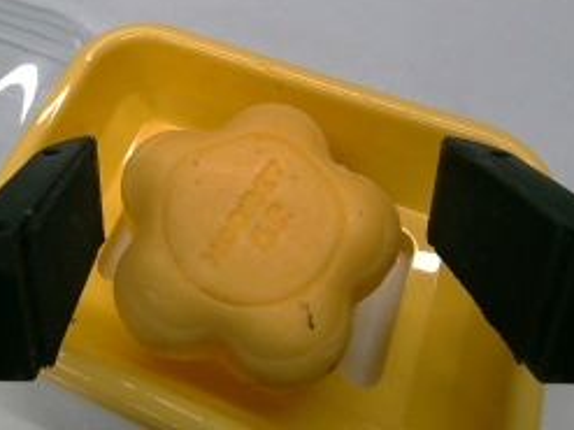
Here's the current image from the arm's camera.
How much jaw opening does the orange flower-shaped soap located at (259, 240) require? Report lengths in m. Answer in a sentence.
For the orange flower-shaped soap located at (259, 240), the width is 0.060 m.
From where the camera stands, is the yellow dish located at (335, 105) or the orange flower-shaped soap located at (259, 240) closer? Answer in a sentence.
Of the yellow dish located at (335, 105) and the orange flower-shaped soap located at (259, 240), the one in front from the camera's view is the orange flower-shaped soap.
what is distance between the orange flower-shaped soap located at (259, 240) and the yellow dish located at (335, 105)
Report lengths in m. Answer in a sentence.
The segment joining the orange flower-shaped soap located at (259, 240) and the yellow dish located at (335, 105) has a length of 0.048 m.
